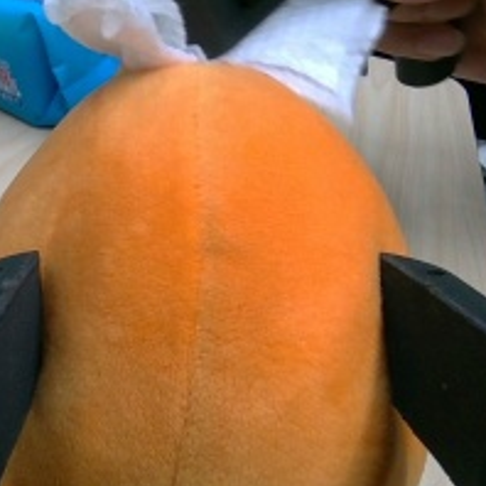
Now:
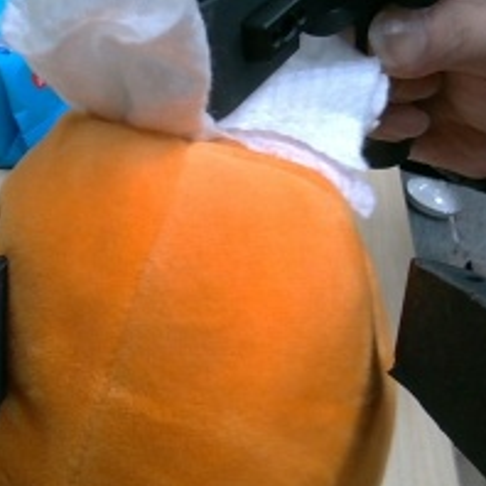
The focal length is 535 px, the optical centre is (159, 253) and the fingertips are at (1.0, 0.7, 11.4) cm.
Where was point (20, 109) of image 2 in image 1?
[59, 63]
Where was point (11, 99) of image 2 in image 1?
[49, 52]
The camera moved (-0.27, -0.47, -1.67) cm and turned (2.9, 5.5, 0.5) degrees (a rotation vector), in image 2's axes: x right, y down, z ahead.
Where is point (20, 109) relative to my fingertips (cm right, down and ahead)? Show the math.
Match in image 1: (59, 63)
Lens distortion: small
Corrected for the turn = (59, 63) rotated by (-2.9, -5.5, -0.5) degrees = (5, 90)
Parallax in y = 90 - 109 = -19 px
Pixels from centre = 90 - 253 = -163 px
Depth = (focal length × move down - pixels from centre × move ahead) / parallax = (535 × (-0.47) - (-163) × (-1.67)) / (-19) = (-251.45 - 272.21) / (-19) = -523.66 / (-19) = 27.6 cm
Right of the camera = (x - centre x) × depth / focal length = (20 - 159) × 27.6 / 535 = -7.2 cm
Down from the camera = (y - centre y) × depth / focal length = (109 - 253) × 27.6 / 535 = -7.4 cm
From the fingertips = (right, down, depth) - fingertips = (-7.2, -7.4, 27.6) - (1.0, 0.7, 11.4) = (-8.2, -8.1, 16.2) cm
If I closed now, would that point be between the fingertips? no
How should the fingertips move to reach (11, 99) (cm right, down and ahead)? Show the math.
Match in image 1: (49, 52)
Lens distortion: small
Corrected for the turn = (49, 52) rotated by (-2.9, -5.5, -0.5) degrees = (-5, 79)
Parallax in y = 79 - 99 = -20 px
Pixels from centre = 79 - 253 = -174 px
Depth = (focal length × move down - pixels from centre × move ahead) / parallax = (535 × (-0.47) - (-174) × (-1.67)) / (-20) = (-251.45 - 290.58) / (-20) = -542.03 / (-20) = 27.1 cm
Right of the camera = (x - centre x) × depth / focal length = (11 - 159) × 27.1 / 535 = -7.5 cm
Down from the camera = (y - centre y) × depth / focal length = (99 - 253) × 27.1 / 535 = -7.8 cm
From the fingertips = (right, down, depth) - fingertips = (-7.5, -7.8, 27.1) - (1.0, 0.7, 11.4) = (-8.5, -8.5, 15.7) cm
If I closed now, would that point be between the fingertips? no
